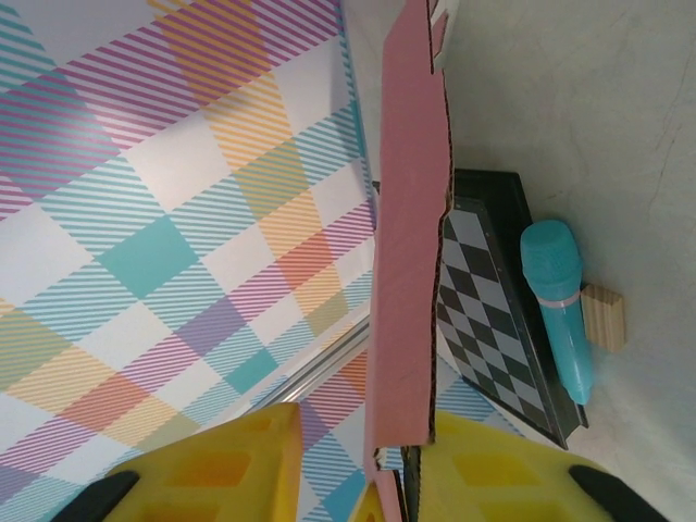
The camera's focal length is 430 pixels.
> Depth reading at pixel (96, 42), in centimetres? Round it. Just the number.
34
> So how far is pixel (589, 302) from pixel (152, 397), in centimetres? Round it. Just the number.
60
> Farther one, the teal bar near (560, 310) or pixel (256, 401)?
pixel (256, 401)
